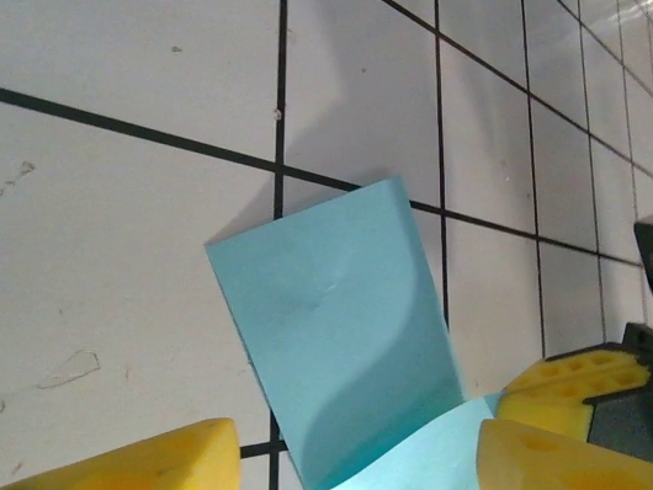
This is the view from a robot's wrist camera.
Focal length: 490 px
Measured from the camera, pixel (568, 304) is 0.327m away.
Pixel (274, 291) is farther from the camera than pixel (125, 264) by 0.031m.
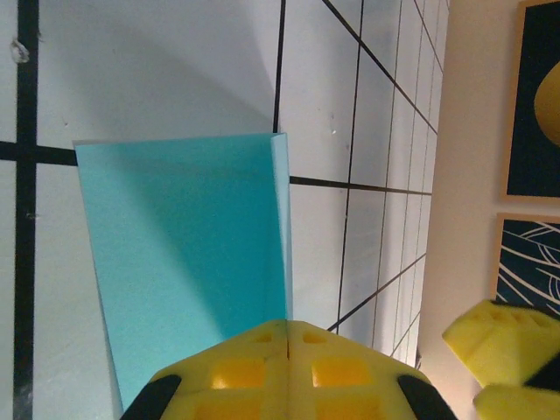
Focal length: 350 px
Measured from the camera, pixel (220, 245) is 0.132m away.
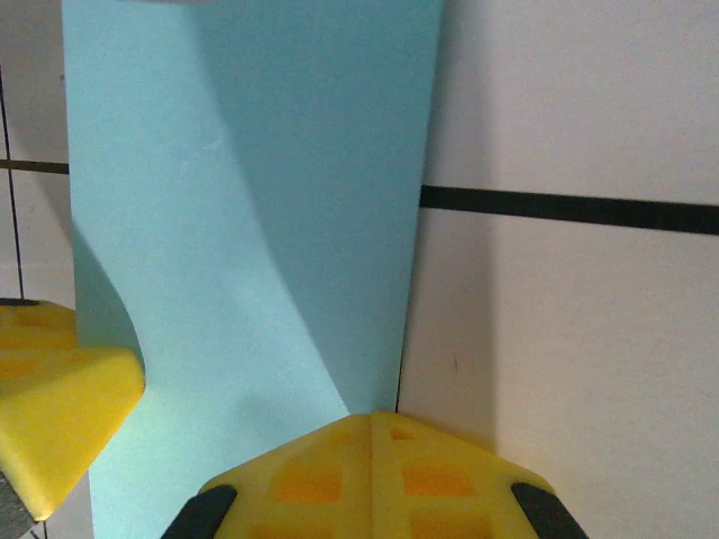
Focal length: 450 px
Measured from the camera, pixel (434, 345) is 0.085m away.
